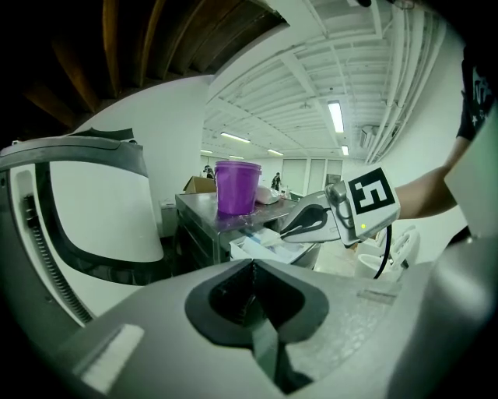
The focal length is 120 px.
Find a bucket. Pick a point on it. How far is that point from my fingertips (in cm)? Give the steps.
Where the fingertips would meet: pixel (258, 254), depth ≈ 11.0 cm
Bucket: pixel (237, 188), depth ≈ 35.7 cm
Forward = object depth − fingertip depth = 35.7 − 11.0 = 24.7 cm
Right of the fingertips ≈ -4.6 cm
Down from the fingertips ≈ -9.1 cm
Total distance = √(forward² + right² + down²) = √(24.7² + (-4.6)² + (-9.1)²) = 26.7 cm
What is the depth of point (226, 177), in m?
0.352
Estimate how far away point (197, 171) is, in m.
1.609
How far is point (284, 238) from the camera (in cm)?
20.5
